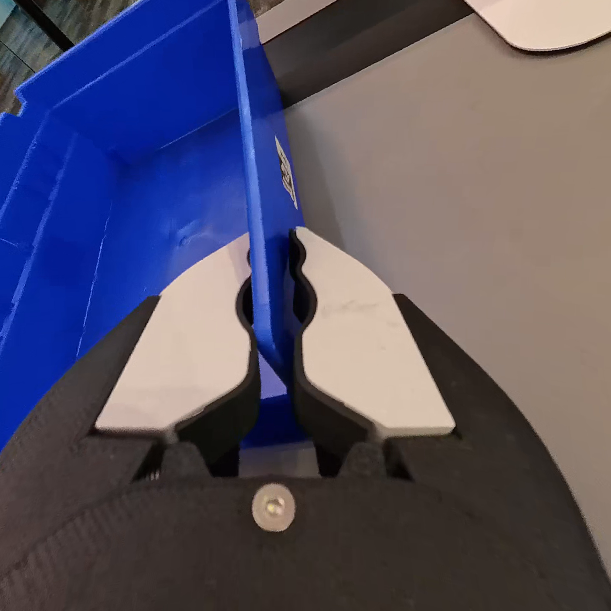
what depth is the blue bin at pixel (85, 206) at It's 27.8 cm away.
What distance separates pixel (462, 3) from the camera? Approximately 23.7 cm.
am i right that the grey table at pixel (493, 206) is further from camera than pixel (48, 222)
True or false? false
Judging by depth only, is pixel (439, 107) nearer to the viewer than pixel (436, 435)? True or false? false
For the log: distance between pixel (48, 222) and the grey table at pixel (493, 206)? Around 29.5 cm.
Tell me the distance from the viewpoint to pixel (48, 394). Around 6.7 cm.
